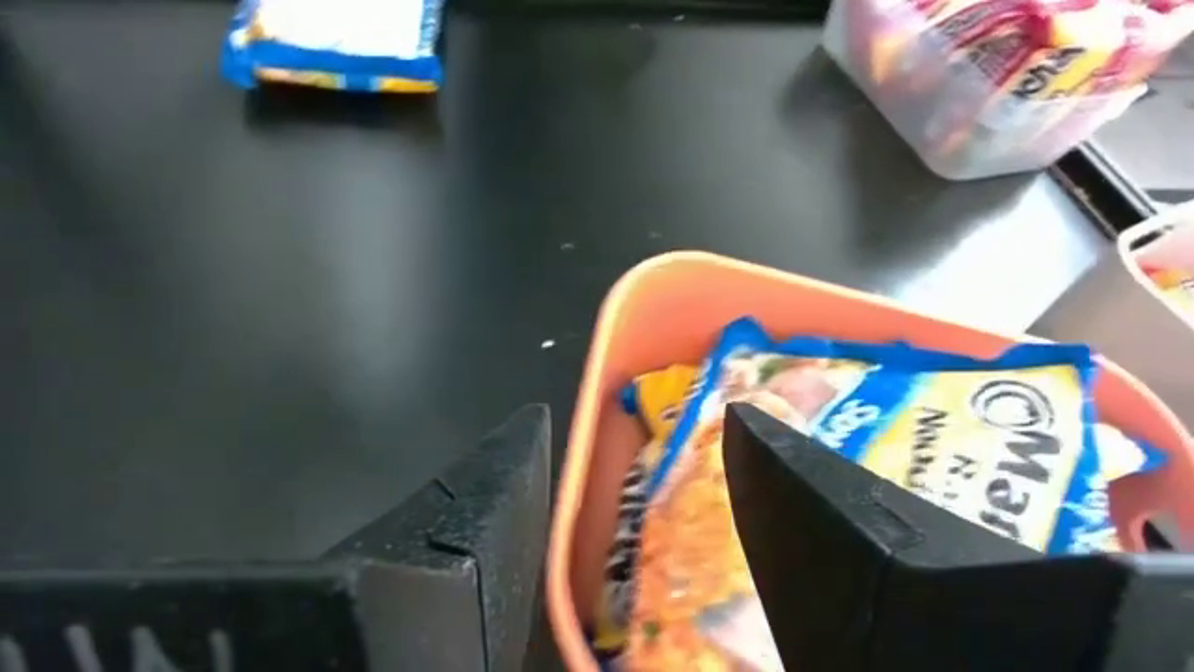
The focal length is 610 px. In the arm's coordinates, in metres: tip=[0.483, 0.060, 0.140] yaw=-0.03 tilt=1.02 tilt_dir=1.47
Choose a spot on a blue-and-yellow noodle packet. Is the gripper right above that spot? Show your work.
Blue-and-yellow noodle packet: pixel (349, 45)
Where the gripper would land: (594, 574)
Gap right in the picture ≈ -0.132 m
Gap up in the picture ≈ 0.257 m
Picture right, in the arm's axes = (cos(yaw), sin(yaw)) = (cos(-0.03), sin(-0.03)) = (1.000, -0.030)
Picture up, in the arm's axes = (-sin(yaw), cos(yaw)) = (0.030, 1.000)
Move = gap right × picture right + gap up × picture up = -0.132 × (1.000, -0.030) + 0.257 × (0.030, 1.000) = (-0.124, 0.261) m
Goal = tip + move = (0.483, 0.060) + (-0.124, 0.261) = (0.359, 0.321) m
Distance to move = √((-0.124)² + 0.261²) = 0.289 m
Lined up (within 0.02 m)? 0.289 ≥ 0.02, so no
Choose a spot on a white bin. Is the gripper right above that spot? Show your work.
White bin: pixel (1112, 314)
Where the gripper would land: (594, 574)
Gap right in the picture ≈ 0.221 m
Gap up in the picture ≈ 0.113 m
Picture right, in the arm's axes = (cos(yaw), sin(yaw)) = (cos(-0.03), sin(-0.03)) = (1.000, -0.030)
Picture up, in the arm's axes = (-sin(yaw), cos(yaw)) = (0.030, 1.000)
Move = gap right × picture right + gap up × picture up = 0.221 × (1.000, -0.030) + 0.113 × (0.030, 1.000) = (0.224, 0.106) m
Goal = tip + move = (0.483, 0.060) + (0.224, 0.106) = (0.707, 0.166) m
Distance to move = √(0.224² + 0.106²) = 0.248 m
Lined up (within 0.02 m)? 0.248 ≥ 0.02, so no
